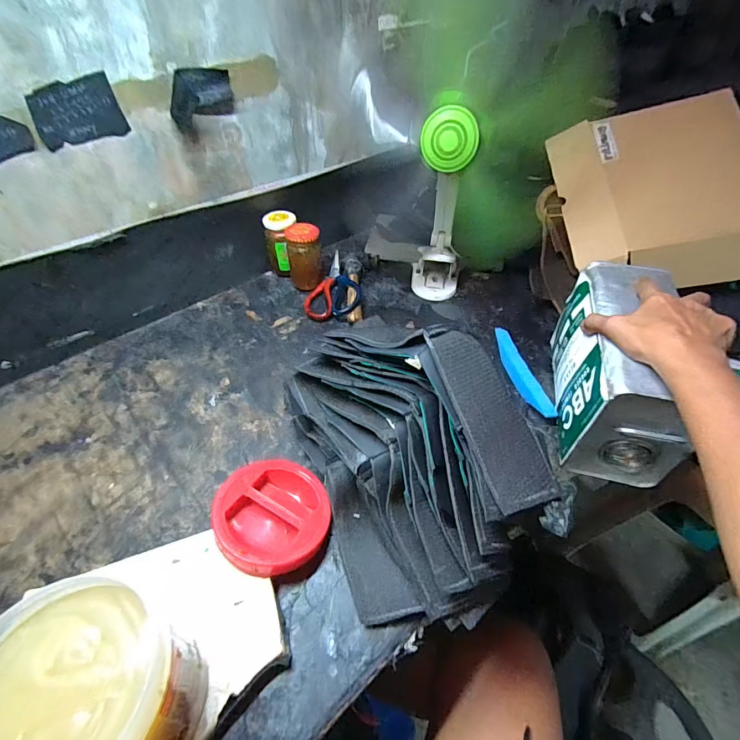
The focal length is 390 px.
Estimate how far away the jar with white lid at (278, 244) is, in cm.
73.9
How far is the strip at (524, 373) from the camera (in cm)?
57.1
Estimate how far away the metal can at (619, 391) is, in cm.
48.2
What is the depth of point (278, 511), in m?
0.398
